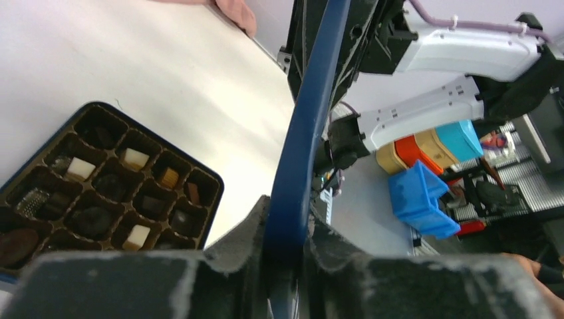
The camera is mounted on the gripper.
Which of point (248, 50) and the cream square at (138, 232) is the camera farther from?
Point (248, 50).
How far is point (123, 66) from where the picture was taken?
0.408 meters.
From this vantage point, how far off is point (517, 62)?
0.371 meters.
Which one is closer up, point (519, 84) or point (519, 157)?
Point (519, 84).
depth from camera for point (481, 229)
2.899 meters.
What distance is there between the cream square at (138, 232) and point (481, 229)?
3.426 meters.
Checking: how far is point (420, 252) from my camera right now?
0.852 meters.
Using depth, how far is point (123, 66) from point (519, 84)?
0.553 meters.
